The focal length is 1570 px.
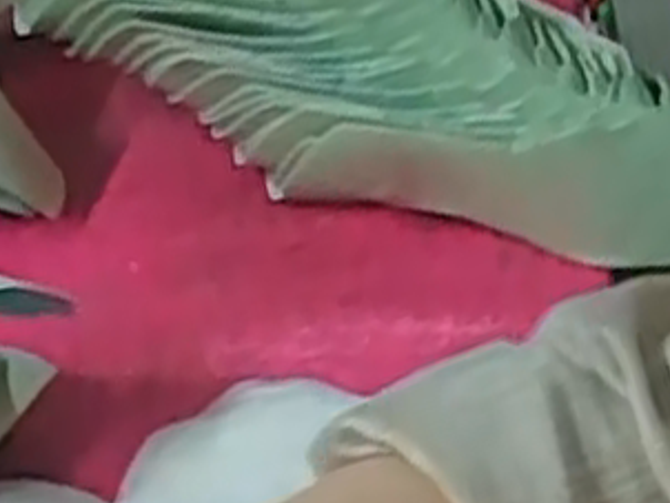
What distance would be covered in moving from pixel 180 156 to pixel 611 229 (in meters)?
0.247

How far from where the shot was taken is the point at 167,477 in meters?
0.579

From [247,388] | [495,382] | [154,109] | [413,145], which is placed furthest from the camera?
[154,109]

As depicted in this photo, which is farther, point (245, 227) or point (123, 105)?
point (123, 105)

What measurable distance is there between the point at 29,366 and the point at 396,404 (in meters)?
0.373

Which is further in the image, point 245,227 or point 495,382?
point 245,227

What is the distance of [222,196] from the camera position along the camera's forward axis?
0.791m

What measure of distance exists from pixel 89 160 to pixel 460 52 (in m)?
0.303

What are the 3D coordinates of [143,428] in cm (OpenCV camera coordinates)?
(-7.8, 7.2, 63.7)

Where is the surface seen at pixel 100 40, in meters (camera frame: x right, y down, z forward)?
(-0.119, -0.107, 0.804)

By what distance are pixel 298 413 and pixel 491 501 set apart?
1.069 feet

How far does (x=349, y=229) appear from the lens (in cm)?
74.8

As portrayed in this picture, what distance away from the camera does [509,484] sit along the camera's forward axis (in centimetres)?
29.4

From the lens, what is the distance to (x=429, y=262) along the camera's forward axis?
0.707m

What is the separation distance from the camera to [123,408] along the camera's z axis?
2.098 feet

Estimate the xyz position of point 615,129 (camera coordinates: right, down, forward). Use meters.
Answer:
(0.118, -0.051, 0.655)

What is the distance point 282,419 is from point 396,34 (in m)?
0.204

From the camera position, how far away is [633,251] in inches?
27.45

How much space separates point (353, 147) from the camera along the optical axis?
71.3 cm

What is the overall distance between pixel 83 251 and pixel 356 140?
0.162 meters

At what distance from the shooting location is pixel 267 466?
0.597 meters

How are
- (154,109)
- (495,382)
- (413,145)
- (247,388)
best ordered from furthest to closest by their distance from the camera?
(154,109) → (413,145) → (247,388) → (495,382)

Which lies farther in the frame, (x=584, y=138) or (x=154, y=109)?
(x=154, y=109)
